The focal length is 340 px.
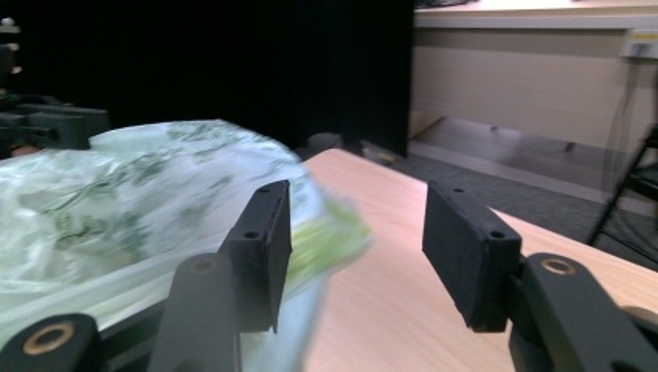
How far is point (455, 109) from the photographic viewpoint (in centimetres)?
168.0

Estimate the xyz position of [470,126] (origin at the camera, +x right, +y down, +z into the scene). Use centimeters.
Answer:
(89.9, -37.2, 211.9)

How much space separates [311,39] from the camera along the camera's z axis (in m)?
1.61

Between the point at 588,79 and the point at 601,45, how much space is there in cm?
12.0

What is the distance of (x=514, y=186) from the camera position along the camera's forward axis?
1561mm

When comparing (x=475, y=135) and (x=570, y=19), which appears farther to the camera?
(x=475, y=135)

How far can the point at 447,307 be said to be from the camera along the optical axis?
1.232ft

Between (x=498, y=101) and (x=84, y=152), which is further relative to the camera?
(x=498, y=101)

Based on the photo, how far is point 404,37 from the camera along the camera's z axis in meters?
1.31

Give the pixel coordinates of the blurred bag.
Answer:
[117, 202]

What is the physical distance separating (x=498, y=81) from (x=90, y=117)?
1.57 metres

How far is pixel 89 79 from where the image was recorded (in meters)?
1.03

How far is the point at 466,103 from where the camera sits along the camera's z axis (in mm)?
1616

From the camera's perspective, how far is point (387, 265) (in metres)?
0.44

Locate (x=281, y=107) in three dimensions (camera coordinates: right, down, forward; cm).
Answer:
(-22.9, -38.1, 165.7)

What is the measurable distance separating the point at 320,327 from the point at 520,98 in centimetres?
143.8

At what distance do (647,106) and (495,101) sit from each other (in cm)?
51.1

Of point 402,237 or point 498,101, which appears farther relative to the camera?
point 498,101
